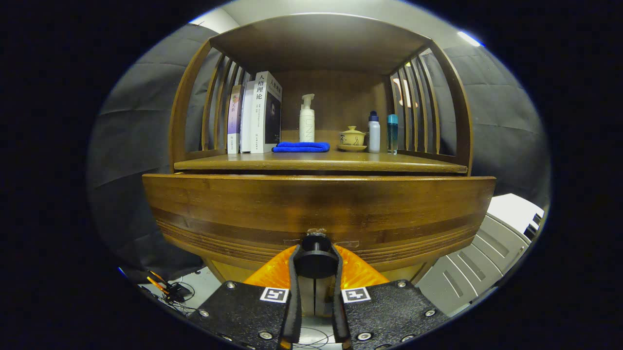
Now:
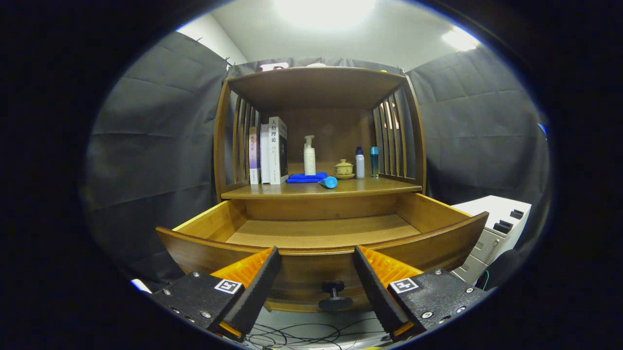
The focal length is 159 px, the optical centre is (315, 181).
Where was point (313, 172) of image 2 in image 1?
[311, 139]
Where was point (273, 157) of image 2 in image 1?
[256, 117]
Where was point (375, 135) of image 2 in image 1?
[394, 104]
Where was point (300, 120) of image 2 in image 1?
[299, 83]
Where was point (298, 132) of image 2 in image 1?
[296, 96]
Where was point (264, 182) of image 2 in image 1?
[243, 150]
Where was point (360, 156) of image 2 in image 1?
[375, 123]
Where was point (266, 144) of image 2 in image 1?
[249, 102]
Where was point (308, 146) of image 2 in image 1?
[306, 107]
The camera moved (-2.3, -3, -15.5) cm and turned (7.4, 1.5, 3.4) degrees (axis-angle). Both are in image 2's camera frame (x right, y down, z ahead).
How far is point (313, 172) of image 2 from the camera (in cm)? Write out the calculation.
In image 1: (311, 139)
Lens distortion: too large to triangulate
Depth by eye ≈ 60.6 cm
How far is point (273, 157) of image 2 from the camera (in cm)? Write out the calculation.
In image 1: (256, 117)
Lens distortion: too large to triangulate
Depth by eye ≈ 52.4 cm
